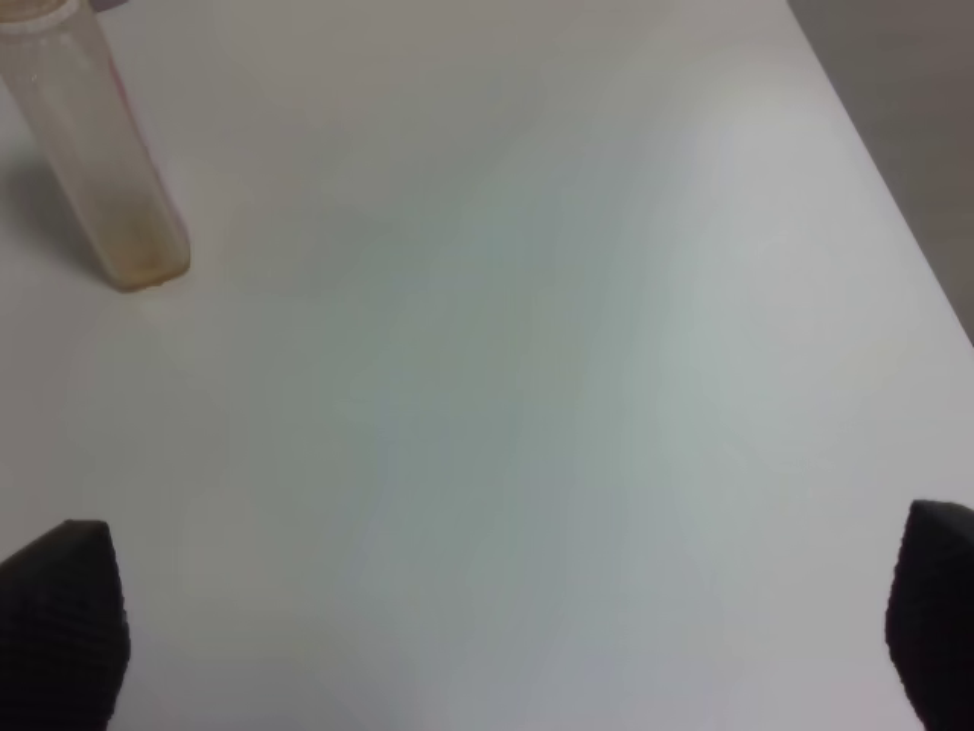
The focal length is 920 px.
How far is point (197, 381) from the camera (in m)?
0.421
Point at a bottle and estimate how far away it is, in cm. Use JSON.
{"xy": [58, 72], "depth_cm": 36.2}
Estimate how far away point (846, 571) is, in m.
0.364
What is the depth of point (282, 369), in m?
0.425
